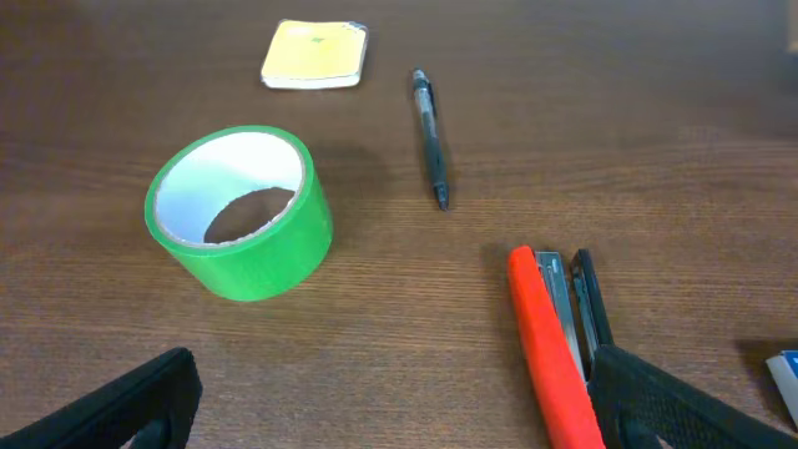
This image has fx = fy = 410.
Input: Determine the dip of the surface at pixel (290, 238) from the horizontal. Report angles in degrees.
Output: 88
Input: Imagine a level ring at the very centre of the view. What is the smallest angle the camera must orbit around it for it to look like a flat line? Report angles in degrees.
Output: 55
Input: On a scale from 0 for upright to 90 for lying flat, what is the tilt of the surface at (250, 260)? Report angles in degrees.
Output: 1
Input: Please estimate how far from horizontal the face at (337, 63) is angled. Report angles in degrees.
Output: 1
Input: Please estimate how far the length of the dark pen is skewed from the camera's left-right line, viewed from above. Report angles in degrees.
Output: 85
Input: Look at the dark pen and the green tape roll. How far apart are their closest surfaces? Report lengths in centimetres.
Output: 6.5
